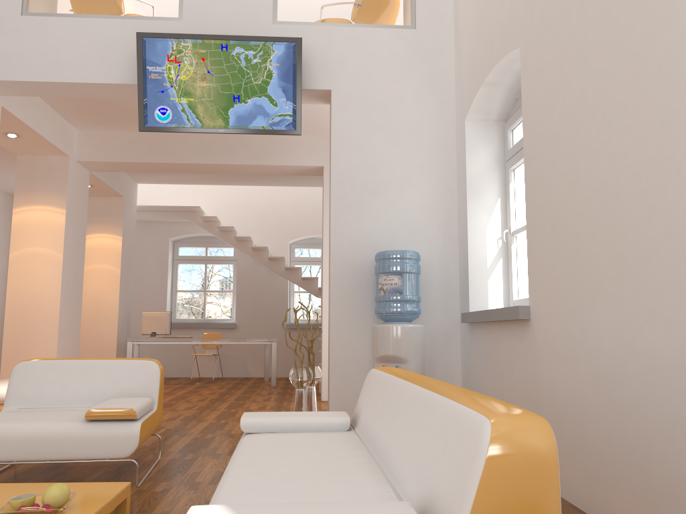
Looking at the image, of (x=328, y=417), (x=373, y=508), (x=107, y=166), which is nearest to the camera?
(x=373, y=508)

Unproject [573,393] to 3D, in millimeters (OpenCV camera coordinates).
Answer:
(1135, 670, 2921)

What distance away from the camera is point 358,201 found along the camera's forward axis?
5191 millimetres

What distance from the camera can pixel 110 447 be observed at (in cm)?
314

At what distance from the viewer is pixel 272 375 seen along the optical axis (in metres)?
9.31

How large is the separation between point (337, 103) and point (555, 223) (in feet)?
8.87

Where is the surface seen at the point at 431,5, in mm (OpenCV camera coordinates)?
(810, -2313, 5463)

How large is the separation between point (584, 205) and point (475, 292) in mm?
2080

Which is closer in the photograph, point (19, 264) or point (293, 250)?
point (19, 264)

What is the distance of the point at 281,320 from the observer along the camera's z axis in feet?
37.3

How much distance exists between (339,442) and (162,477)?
1.43 meters

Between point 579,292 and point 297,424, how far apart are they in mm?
1500

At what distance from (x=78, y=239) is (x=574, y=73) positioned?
21.6 ft

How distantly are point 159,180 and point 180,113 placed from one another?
5255mm

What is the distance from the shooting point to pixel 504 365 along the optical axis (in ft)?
12.9

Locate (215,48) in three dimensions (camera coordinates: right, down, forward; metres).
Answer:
(-1.08, -1.77, 5.04)

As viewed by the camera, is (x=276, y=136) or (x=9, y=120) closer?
(x=9, y=120)

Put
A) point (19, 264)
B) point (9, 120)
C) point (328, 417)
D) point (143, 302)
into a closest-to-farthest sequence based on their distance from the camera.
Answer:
point (328, 417) < point (9, 120) < point (19, 264) < point (143, 302)

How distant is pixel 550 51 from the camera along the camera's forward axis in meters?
3.26

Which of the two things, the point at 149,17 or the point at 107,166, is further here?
the point at 107,166

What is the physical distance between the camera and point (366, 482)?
186 centimetres

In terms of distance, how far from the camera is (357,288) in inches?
201

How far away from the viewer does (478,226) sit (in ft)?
16.1
